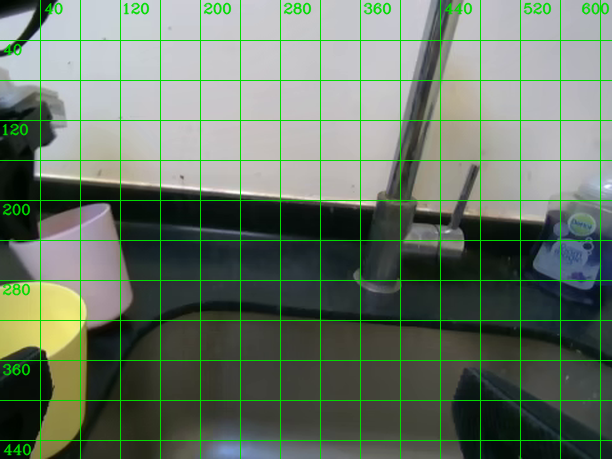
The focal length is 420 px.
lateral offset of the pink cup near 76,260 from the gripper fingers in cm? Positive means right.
-13.2
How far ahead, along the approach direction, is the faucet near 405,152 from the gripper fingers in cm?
26.8
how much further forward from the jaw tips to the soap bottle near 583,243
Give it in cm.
26.5
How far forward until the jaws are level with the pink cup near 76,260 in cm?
15.2
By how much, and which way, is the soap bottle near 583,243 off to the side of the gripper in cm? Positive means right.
28.8
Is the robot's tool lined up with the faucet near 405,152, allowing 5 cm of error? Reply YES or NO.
NO
